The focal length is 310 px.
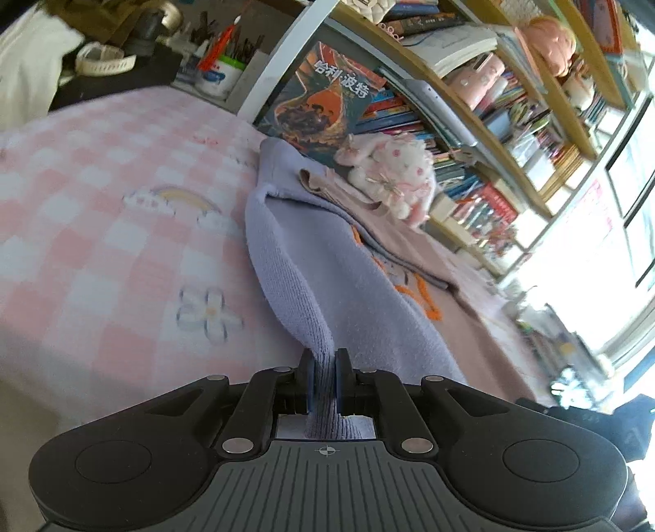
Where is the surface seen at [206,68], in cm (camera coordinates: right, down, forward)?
(-24.9, -43.8, 47.6)

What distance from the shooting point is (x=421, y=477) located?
49 millimetres

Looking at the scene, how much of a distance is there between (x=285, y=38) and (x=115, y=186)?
0.492 m

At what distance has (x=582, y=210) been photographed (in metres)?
1.168

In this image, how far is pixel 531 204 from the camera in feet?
2.825

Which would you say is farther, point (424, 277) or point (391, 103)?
point (391, 103)

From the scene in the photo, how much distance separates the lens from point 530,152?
2.152ft

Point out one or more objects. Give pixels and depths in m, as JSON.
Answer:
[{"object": "rainbow", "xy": [181, 197], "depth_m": 0.219}, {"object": "pink-and-white checked cover", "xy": [102, 229], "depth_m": 0.144}, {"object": "white cup", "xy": [215, 76], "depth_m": 0.512}, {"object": "bookshelf", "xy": [471, 107], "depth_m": 0.584}, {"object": "large illustrated book", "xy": [324, 107], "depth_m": 0.528}, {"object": "flower", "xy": [209, 314], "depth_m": 0.157}]

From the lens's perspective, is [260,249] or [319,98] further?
[319,98]

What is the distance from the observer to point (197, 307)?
0.508ft

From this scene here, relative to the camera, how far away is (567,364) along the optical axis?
1.677 ft

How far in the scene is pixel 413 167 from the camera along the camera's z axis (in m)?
0.590

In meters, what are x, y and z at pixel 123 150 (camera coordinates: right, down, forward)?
(-0.185, -0.119, 0.211)

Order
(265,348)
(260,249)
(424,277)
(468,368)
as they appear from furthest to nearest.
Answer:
(424,277) > (468,368) > (260,249) > (265,348)

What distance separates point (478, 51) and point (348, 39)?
1.028 feet

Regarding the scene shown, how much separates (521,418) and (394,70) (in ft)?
2.554

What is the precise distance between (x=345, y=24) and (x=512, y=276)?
917mm

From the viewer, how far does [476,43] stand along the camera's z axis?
18.20 inches
